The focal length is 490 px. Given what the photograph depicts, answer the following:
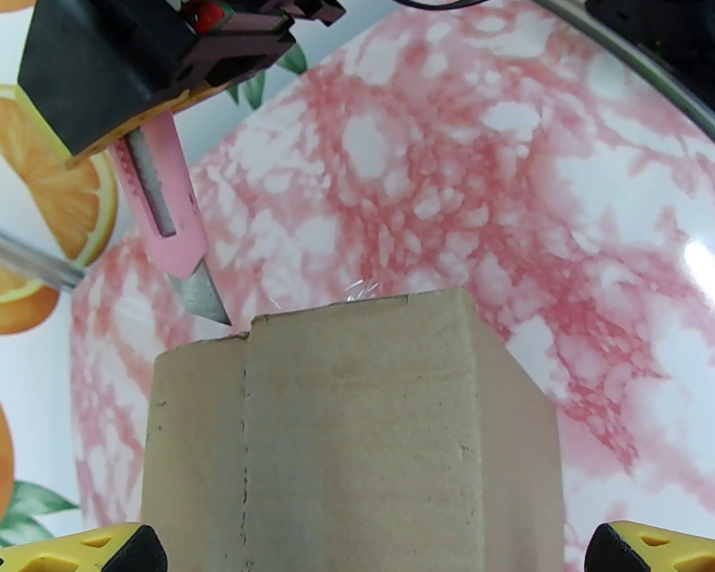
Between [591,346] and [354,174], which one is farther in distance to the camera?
[354,174]

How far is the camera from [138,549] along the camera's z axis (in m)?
0.08

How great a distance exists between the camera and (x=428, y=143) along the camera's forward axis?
0.38m

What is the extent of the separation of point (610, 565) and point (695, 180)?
280 millimetres

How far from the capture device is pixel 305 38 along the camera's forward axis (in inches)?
21.16

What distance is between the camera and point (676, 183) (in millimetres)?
263

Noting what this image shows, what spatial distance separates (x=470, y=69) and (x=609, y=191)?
18.1 centimetres

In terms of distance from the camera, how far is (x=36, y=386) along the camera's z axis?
52.4 cm

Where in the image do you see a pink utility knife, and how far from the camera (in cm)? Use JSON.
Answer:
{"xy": [160, 213], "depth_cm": 15.8}

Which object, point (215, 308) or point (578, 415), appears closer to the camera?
point (215, 308)

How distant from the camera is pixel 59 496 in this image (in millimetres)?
460

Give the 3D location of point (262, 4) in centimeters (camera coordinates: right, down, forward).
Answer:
(-2.3, -6.7, 10.0)

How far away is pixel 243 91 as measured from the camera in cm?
56.9

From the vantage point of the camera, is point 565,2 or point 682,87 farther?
point 565,2

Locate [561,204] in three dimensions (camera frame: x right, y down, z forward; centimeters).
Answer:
(13.5, -5.6, 30.3)

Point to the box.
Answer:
(356, 488)

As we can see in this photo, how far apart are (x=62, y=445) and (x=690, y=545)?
643 mm

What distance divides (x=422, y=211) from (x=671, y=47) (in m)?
0.25

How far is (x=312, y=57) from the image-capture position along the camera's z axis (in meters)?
0.56
